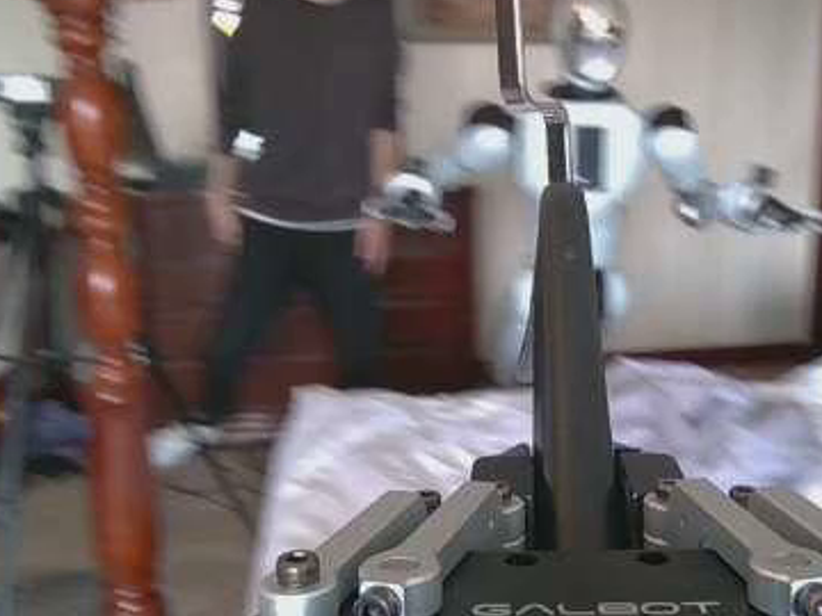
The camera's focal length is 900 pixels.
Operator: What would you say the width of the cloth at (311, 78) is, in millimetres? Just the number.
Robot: 443
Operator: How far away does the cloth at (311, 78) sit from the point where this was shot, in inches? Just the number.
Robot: 88.3
